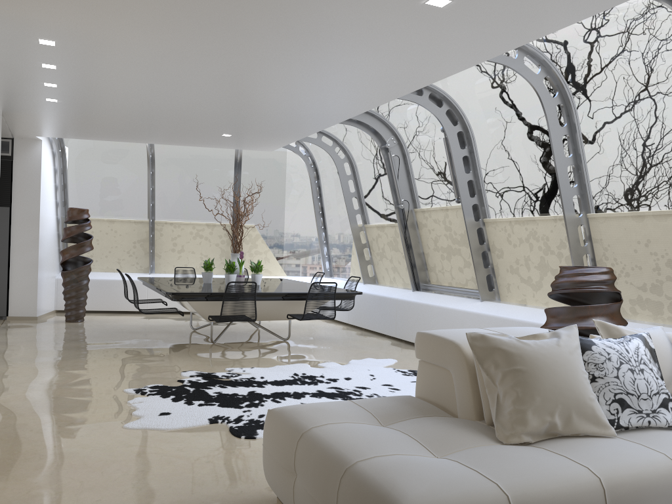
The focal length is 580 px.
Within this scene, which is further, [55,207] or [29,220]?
[55,207]

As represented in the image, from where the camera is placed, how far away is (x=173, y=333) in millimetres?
8517

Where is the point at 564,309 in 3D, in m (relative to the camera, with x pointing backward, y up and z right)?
(-4.72, -0.47, 1.85)

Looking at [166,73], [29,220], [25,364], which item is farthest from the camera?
[29,220]

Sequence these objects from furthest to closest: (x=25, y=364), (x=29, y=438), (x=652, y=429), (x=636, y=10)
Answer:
(x=25, y=364)
(x=636, y=10)
(x=29, y=438)
(x=652, y=429)

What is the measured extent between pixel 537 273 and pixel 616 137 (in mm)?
1802

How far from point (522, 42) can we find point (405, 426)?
10.0 ft

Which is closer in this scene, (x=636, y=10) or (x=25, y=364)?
(x=636, y=10)

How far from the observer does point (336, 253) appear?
1134 cm

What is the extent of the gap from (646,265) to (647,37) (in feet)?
6.43

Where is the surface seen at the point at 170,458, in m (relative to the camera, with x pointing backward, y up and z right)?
(-3.55, -1.26, -1.01)

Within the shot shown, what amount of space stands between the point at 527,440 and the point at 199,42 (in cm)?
374

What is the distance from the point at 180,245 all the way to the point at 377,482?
953cm

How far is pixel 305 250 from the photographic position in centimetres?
1160

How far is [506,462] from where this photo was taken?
230 cm

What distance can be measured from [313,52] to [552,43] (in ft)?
7.11

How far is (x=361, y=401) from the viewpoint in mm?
3169

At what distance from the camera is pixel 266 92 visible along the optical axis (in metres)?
6.03

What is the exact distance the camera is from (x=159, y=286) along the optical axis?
737 cm

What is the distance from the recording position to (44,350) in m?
6.87

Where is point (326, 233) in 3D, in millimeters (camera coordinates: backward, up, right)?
(-11485, 369, -188)

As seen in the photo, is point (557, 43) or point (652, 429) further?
point (557, 43)

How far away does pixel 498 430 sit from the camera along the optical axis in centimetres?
263
